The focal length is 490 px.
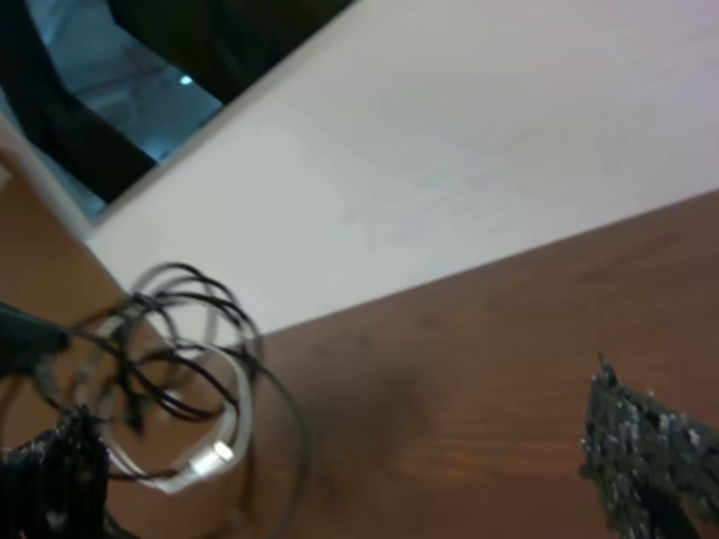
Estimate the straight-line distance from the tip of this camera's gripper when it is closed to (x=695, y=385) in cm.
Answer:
34.8

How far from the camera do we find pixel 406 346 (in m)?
0.609

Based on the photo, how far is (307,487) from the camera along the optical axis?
478mm

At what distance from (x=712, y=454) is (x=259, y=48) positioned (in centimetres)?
74.6

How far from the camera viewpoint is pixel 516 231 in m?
0.634

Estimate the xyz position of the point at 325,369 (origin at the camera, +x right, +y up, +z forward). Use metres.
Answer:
(-0.048, -0.139, 0.679)

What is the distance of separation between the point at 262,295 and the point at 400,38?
507mm

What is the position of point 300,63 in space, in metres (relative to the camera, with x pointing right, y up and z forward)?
(-0.079, 0.272, 0.634)

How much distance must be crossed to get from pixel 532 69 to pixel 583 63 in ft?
0.161

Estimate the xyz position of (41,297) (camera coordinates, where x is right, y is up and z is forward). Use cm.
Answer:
(-64.0, -5.6, 93.1)

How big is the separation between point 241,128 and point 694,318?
0.603m

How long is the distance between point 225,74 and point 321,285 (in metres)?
0.369

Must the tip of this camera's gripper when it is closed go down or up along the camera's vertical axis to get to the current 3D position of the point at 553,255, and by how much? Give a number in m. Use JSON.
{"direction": "up", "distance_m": 0.051}

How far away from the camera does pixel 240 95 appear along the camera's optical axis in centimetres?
74.5

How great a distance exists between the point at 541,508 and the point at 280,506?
25.8cm

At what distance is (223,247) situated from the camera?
0.869 metres

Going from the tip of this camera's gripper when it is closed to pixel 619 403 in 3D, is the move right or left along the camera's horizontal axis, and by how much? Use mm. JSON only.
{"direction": "right", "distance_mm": 51}

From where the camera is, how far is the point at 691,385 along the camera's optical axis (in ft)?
1.139

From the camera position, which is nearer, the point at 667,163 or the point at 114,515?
the point at 667,163

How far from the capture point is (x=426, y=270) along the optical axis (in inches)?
28.25

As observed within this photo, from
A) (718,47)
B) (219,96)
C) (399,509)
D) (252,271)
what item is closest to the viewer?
(399,509)

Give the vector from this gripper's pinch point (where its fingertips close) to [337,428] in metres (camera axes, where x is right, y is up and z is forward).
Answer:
(-0.018, -0.142, 0.442)

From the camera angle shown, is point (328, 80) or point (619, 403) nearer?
point (619, 403)

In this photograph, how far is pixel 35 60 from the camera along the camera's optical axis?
89.5 centimetres

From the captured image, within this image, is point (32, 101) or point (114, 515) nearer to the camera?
point (114, 515)

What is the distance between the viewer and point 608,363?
40.4cm

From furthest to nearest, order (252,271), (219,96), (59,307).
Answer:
1. (59,307)
2. (252,271)
3. (219,96)
